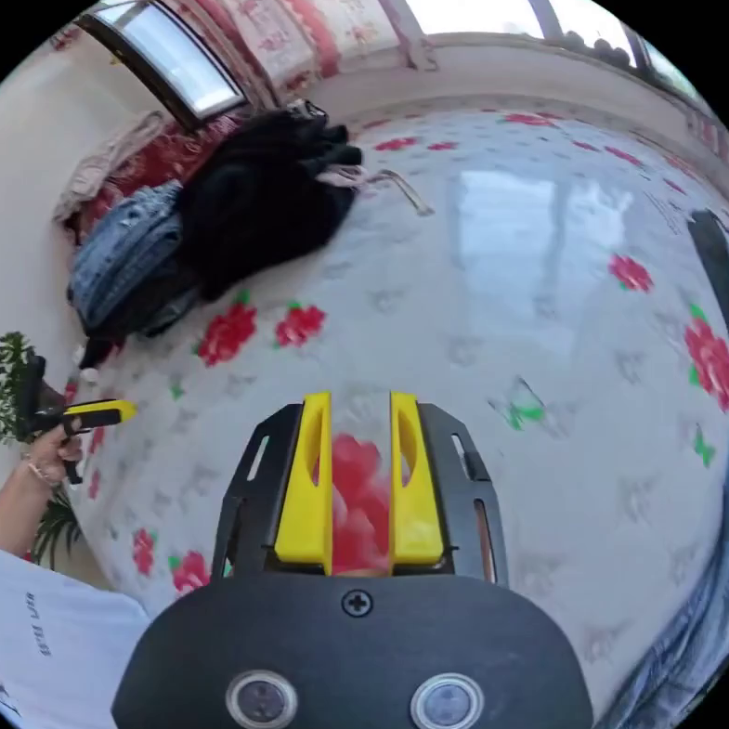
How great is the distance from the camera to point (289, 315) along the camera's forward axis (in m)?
0.37

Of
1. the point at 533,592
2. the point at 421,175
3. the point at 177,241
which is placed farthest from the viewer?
the point at 421,175

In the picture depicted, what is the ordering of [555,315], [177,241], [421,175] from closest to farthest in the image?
1. [555,315]
2. [177,241]
3. [421,175]

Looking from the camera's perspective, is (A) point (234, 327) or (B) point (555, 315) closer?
(B) point (555, 315)

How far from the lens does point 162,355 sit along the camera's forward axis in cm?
47.4

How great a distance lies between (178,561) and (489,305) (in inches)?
20.10

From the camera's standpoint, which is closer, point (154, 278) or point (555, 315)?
point (555, 315)

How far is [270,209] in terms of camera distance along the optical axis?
1.176 feet

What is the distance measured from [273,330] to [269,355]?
0.04m

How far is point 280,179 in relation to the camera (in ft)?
1.04

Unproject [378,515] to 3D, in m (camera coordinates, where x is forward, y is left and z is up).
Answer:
(0.201, -0.014, -0.130)

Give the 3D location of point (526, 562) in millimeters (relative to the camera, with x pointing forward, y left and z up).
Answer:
(143, -132, -148)

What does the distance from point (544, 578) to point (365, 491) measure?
175 millimetres

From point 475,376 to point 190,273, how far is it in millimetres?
555

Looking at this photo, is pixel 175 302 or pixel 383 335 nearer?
pixel 383 335

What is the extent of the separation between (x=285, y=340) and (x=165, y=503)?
0.31 m

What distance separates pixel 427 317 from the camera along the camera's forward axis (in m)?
0.29

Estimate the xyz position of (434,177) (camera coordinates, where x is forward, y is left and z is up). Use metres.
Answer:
(0.463, -0.148, 0.392)

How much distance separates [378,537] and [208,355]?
1.283ft

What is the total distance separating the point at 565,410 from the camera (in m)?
0.19

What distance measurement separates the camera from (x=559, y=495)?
161 mm

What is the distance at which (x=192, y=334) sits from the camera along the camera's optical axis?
45.9cm

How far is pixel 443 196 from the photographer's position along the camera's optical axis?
1.360ft
